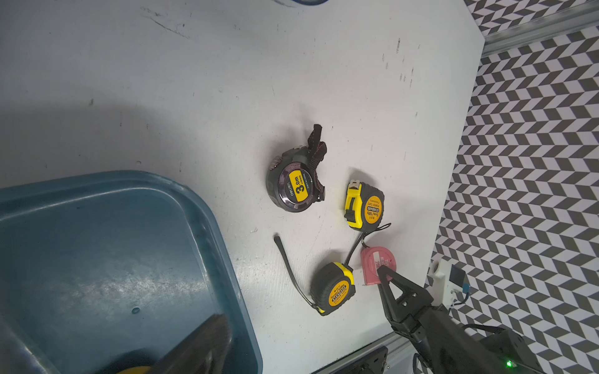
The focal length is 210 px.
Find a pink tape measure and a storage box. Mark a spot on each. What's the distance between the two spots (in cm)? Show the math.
Pink tape measure: at (374, 262), depth ≈ 38.0 cm
Storage box: at (113, 258), depth ≈ 18.7 cm
Offset across the image ≈ 29.8 cm
Depth offset = 38.0 - 18.7 = 19.3 cm
Straight-line distance = √(offset across the image² + depth offset²) = √(29.8² + 19.3²) = 35.5 cm
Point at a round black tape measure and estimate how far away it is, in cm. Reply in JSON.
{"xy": [294, 188], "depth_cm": 24.7}
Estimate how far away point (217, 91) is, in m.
0.21
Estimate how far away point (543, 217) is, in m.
0.49
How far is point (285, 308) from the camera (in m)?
0.33
